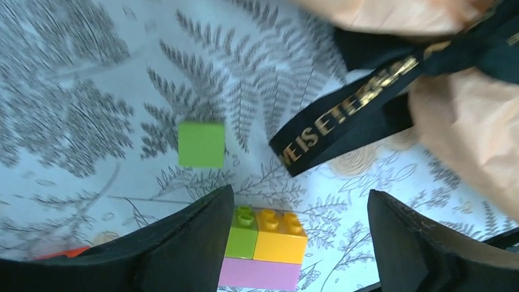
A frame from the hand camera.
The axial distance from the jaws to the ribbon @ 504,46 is 4.5 cm.
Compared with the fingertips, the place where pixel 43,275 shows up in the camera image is lower.
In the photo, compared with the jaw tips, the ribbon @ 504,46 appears higher.
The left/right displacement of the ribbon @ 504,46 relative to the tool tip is 9.1 cm to the right.
